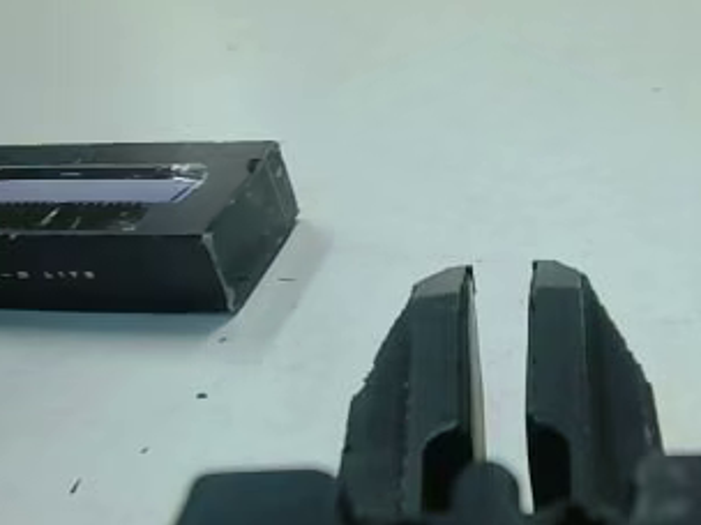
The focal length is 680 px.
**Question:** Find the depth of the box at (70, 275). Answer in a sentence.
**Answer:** The distance between the lens and the box at (70, 275) is 204 mm.

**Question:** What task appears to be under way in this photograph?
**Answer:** The gripper may be about to approach the item lying on the surface, although it is holding nothing visible at present.

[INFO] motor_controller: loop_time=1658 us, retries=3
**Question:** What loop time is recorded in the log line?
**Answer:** 1658 us

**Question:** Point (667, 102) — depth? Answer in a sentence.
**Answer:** As far as I can tell, point (667, 102) is 270 mm from the camera.

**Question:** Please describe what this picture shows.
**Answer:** The picture shows a dark box with a clear or pale panel on top, partly cut off at the left, on a pale surface with small dark specks, with two dark gripper fingers at the lower right.

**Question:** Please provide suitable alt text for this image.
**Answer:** Dark gripper fingers and a black box on a pale, speckled surface.

